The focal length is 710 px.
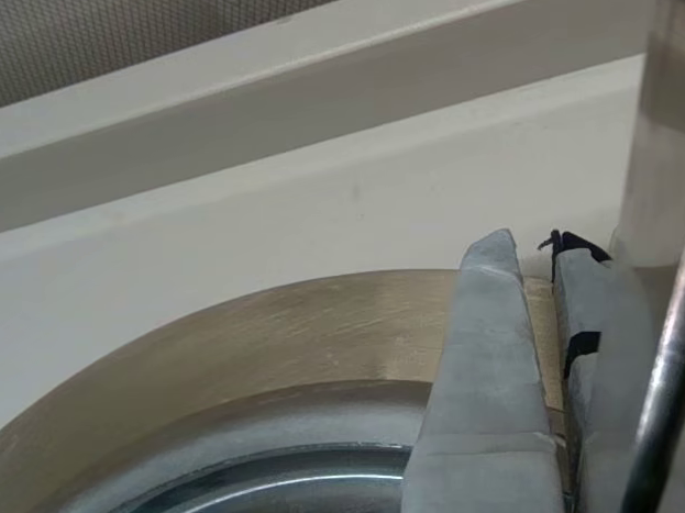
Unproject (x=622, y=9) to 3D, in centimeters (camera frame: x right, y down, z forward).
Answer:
(5.6, -5.0, 13.6)

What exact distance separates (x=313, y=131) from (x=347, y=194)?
0.055ft

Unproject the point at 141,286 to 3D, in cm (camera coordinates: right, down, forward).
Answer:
(-4.6, 0.7, 17.8)

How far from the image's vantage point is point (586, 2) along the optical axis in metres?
0.133

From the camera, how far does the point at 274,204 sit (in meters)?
0.169

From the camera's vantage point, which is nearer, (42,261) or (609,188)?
(609,188)

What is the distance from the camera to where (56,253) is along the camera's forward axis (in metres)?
0.190

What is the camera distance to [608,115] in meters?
0.144

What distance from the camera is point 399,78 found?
0.498 ft

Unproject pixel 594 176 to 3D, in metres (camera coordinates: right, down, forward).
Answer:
(0.052, -0.017, 0.141)

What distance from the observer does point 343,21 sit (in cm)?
14.9

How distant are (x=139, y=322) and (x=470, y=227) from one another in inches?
3.17

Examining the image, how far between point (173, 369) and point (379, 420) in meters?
0.044

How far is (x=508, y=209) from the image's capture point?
5.79 inches

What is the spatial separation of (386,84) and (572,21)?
41 mm

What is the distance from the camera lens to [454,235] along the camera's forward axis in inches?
5.94

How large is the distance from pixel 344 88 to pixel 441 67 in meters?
0.021

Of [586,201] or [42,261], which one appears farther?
[42,261]

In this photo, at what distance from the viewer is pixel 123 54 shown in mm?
174

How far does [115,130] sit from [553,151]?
9.3 cm
